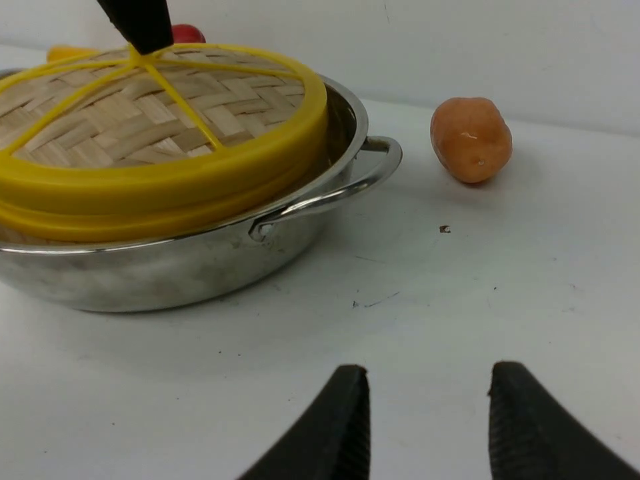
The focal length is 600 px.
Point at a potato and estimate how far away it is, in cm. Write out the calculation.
Location: (472, 139)
Edge pixels: (448, 99), (493, 177)
Size in pixels = sqrt((493 - 448)**2 + (177 - 99)**2) = 90 px
Actual size ~ 6.4 cm
Distance from the camera = focal length * actual size / size in pixels = 600 * 6.4 / 90 = 42.7 cm
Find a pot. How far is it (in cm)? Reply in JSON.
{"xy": [172, 267], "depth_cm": 30.1}
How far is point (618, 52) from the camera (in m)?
0.47
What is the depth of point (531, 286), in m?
0.36
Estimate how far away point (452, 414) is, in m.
0.29
